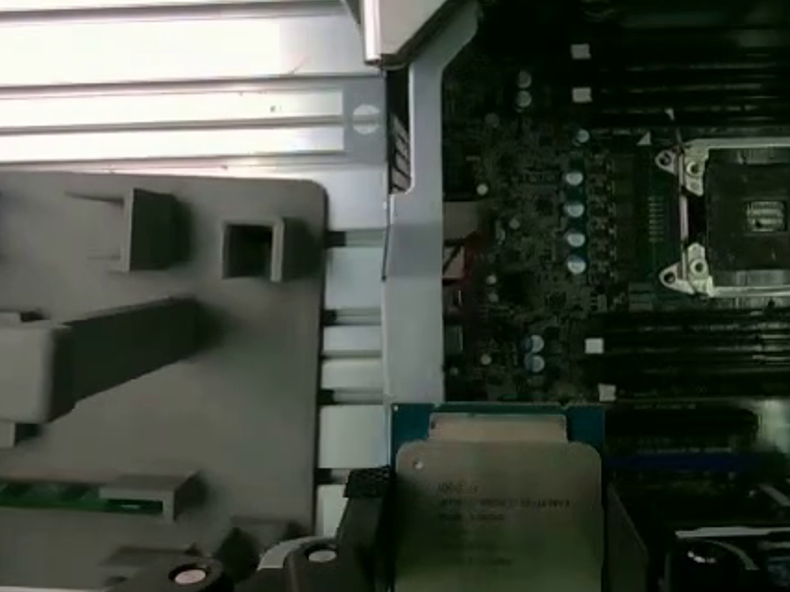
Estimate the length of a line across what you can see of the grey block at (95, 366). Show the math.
Physical size ≈ 20.4 cm
Endpoints: (93, 585), (97, 175)
Size in pixels = √((97 − 93)² + (585 − 175)²) = 410 px
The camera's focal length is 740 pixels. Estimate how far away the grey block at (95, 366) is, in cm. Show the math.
Distance from the camera = focal length × physical size / size in pixels = 740 × 20.4 / 410 = 36.8 cm
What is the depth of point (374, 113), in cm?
37.5
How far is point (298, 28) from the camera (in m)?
0.378
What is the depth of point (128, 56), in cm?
38.0
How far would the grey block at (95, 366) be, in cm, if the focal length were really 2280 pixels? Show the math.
Distance from the camera = focal length × physical size / size in pixels = 2280 × 20.4 / 410 = 113.4 cm
